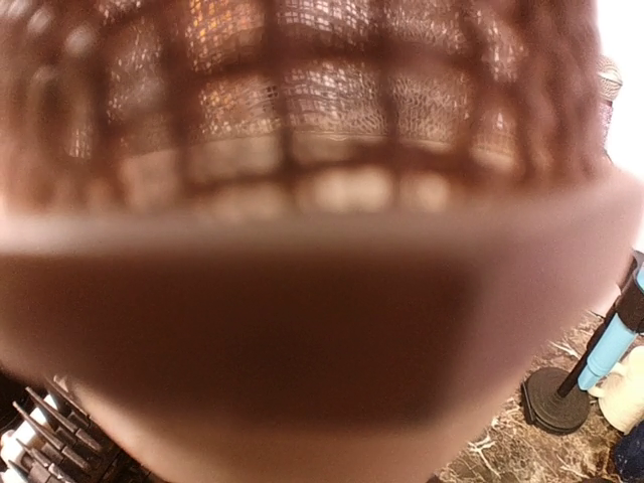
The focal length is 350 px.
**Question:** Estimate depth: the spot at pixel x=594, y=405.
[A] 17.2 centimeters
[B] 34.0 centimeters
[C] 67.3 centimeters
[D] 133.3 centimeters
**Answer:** [B] 34.0 centimeters

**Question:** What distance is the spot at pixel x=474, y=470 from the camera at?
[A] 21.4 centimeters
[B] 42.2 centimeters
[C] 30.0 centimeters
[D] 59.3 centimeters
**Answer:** [C] 30.0 centimeters

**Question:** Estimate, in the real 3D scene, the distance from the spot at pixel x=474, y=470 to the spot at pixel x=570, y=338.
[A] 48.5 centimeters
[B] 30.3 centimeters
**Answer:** [B] 30.3 centimeters

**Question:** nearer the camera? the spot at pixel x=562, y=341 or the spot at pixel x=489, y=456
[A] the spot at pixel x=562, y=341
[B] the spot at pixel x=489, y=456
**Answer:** [B] the spot at pixel x=489, y=456

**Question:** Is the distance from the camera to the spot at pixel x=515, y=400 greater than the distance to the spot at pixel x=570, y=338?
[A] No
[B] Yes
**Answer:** [A] No

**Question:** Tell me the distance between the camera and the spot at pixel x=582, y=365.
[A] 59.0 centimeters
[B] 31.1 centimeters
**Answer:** [B] 31.1 centimeters

